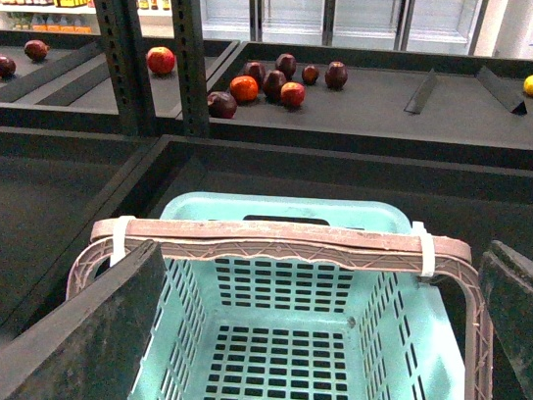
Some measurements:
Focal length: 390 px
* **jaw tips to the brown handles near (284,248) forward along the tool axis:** 126 millimeters
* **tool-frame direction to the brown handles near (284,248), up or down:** down
